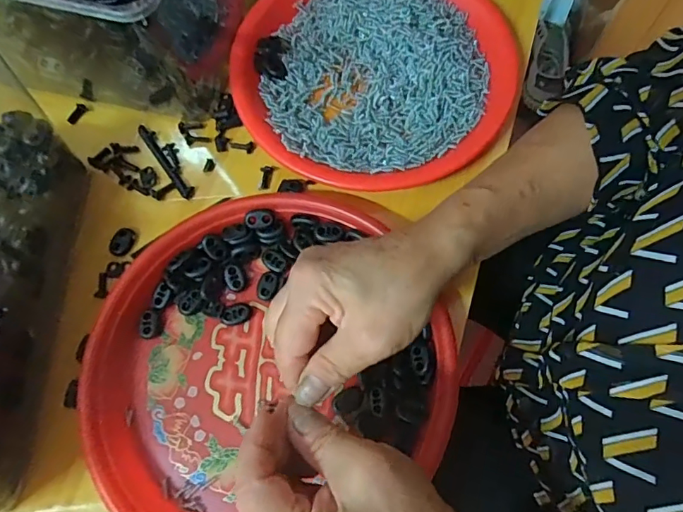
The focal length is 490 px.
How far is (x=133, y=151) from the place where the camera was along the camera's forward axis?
1.359 ft

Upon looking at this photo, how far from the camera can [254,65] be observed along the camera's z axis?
16.06 inches

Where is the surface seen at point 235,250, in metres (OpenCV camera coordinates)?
(-0.076, -0.005, 0.363)

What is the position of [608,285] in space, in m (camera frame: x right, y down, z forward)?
(0.135, 0.015, 0.236)

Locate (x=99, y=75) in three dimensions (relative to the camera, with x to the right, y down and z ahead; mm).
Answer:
(-202, -153, 425)

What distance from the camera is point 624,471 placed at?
21.2 centimetres

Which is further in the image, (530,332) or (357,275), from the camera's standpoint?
(530,332)

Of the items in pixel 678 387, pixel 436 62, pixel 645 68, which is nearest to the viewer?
pixel 678 387

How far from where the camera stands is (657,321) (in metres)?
0.21

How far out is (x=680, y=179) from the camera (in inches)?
8.89

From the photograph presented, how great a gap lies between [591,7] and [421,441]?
107.4 centimetres

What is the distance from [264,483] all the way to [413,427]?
0.415 ft

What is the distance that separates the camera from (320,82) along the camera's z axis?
0.41 metres

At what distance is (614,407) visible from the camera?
0.23 metres

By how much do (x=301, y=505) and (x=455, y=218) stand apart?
0.15 meters

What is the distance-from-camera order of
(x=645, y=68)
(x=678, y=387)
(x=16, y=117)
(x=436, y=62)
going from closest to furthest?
(x=678, y=387) < (x=645, y=68) < (x=16, y=117) < (x=436, y=62)

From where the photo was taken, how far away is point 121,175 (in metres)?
0.41

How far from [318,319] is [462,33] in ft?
0.97

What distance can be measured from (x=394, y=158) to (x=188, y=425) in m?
0.24

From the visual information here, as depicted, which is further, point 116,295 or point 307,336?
point 116,295

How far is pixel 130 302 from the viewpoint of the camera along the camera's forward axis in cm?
35.9

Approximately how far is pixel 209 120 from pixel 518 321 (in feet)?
0.99
